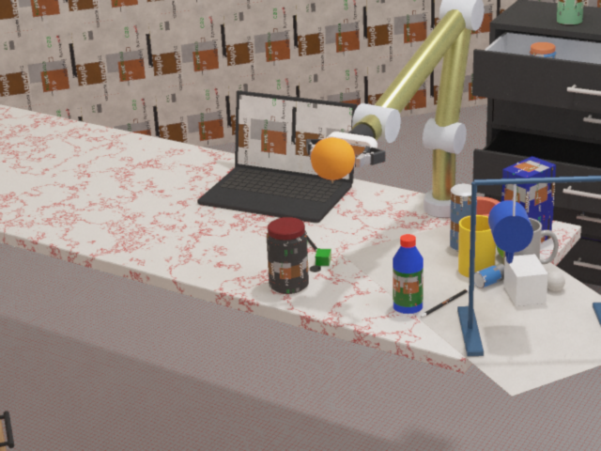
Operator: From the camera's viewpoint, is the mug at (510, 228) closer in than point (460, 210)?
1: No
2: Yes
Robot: 2
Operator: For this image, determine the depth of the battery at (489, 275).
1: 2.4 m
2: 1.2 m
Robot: 1
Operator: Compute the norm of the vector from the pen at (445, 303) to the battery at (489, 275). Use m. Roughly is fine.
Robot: 0.1 m.
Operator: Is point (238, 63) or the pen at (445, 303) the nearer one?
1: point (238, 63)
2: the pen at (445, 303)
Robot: 2
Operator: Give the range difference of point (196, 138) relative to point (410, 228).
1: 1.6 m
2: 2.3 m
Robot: 2
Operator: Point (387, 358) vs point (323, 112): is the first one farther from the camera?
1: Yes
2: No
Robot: 1
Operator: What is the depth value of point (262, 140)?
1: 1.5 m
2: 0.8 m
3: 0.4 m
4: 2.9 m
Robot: 4
